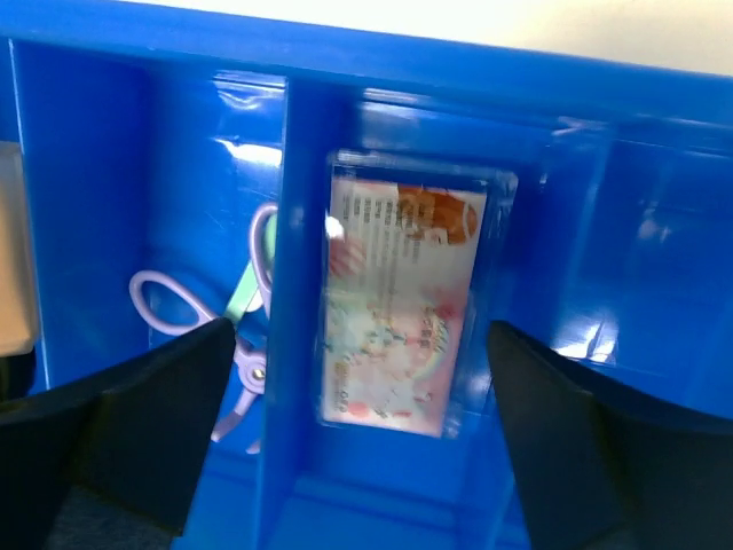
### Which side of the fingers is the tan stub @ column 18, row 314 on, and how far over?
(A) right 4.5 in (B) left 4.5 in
B

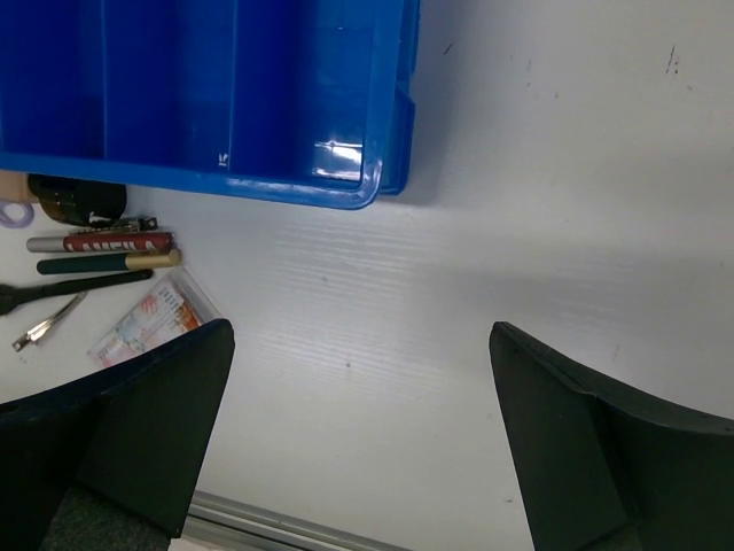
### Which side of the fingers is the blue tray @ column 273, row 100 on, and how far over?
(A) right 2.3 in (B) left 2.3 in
B

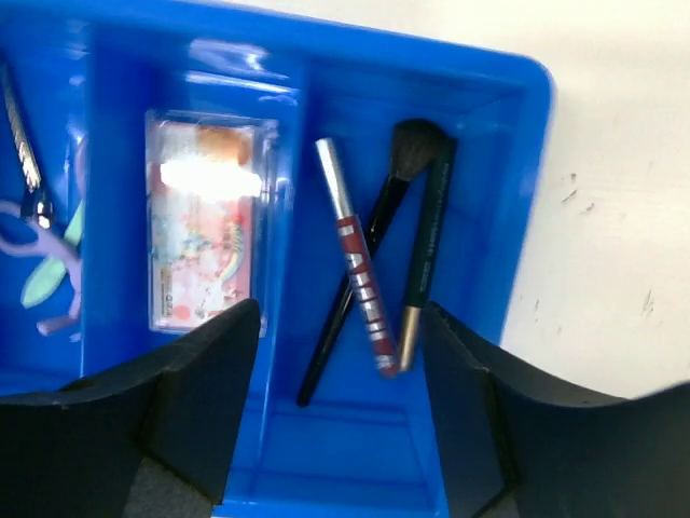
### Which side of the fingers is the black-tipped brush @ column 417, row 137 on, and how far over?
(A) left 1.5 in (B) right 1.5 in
B

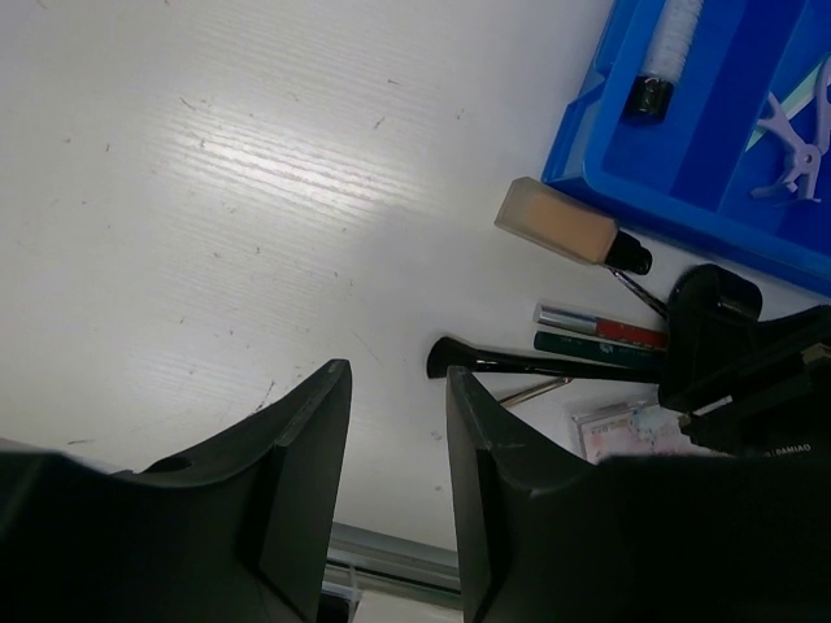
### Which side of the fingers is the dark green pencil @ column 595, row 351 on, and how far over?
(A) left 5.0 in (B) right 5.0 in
B

